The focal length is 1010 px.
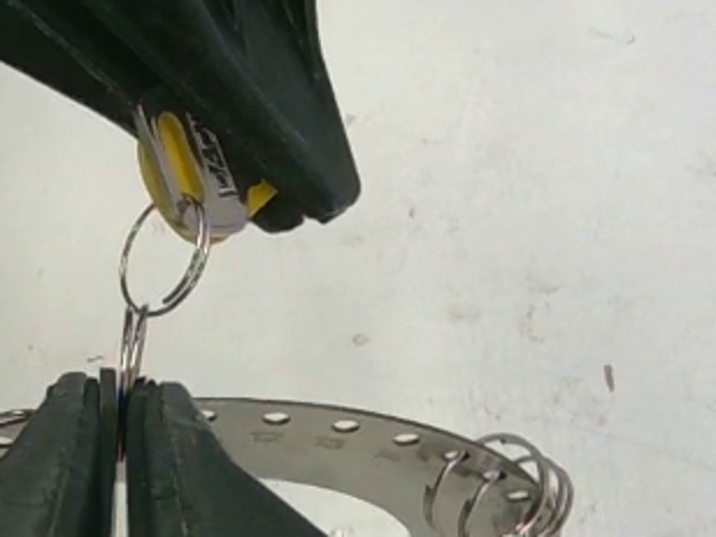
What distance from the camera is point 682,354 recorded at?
1.573 feet

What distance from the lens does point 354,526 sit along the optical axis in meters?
0.443

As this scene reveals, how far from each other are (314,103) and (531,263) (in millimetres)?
349

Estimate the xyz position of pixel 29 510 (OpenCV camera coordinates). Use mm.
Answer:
(-30, 22, 87)

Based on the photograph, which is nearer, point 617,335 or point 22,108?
point 617,335

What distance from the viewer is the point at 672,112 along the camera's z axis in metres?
0.551

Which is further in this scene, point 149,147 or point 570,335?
point 570,335

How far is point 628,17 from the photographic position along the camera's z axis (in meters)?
0.589

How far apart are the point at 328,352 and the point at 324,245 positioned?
0.201 ft

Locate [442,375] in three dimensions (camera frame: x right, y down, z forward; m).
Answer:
(0.036, 0.049, 0.480)

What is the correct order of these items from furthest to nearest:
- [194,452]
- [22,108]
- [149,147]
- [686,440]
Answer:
1. [22,108]
2. [686,440]
3. [149,147]
4. [194,452]

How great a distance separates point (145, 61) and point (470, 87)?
1.443 ft

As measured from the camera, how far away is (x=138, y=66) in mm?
148

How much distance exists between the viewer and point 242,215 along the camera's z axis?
157mm

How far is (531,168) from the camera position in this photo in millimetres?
540

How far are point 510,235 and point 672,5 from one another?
17.3cm

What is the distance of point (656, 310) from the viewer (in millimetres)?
491

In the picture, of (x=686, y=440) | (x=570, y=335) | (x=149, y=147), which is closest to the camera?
(x=149, y=147)

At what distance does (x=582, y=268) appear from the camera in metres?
0.506

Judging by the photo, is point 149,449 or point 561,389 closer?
point 149,449

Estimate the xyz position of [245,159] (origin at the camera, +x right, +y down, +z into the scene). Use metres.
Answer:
(-0.018, -0.017, 0.160)

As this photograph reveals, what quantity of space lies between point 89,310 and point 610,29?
0.319m

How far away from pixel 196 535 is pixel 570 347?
414 mm
